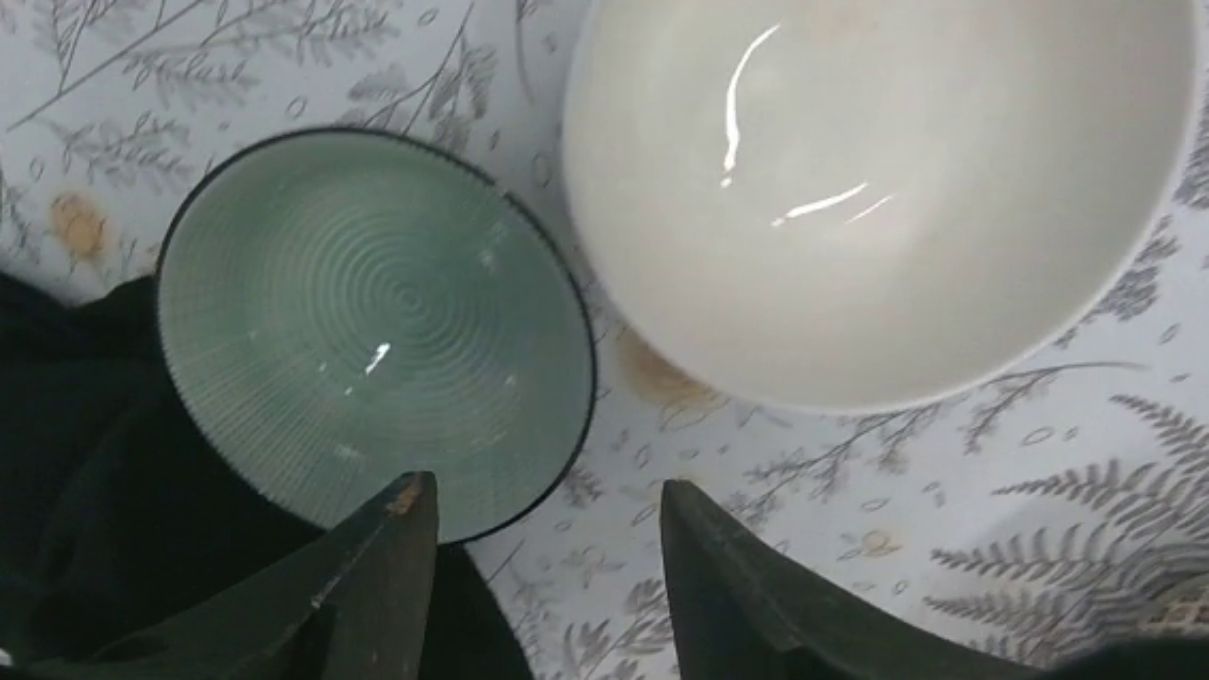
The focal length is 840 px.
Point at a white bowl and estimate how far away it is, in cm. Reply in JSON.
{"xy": [881, 107], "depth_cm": 21.5}
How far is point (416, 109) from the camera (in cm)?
23.4
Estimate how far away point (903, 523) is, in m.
0.270
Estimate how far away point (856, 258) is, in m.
0.228
